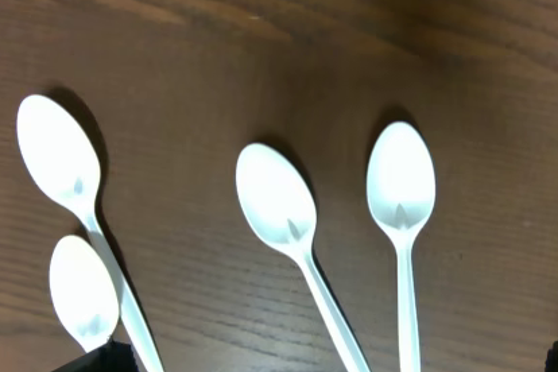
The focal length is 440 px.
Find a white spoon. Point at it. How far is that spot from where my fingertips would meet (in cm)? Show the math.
Where the fingertips would meet: pixel (332, 367), depth ≈ 9.5 cm
White spoon: pixel (80, 279), depth ≈ 23.8 cm
Forward = object depth − fingertip depth = 23.8 − 9.5 = 14.3 cm
Right of the fingertips ≈ -14.0 cm
Down from the fingertips ≈ 0.3 cm
Distance = √(forward² + right² + down²) = √(14.3² + (-14.0)² + 0.3²) = 20.0 cm
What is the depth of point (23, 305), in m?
0.248
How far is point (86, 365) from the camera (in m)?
0.079
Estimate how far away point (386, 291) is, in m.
0.250
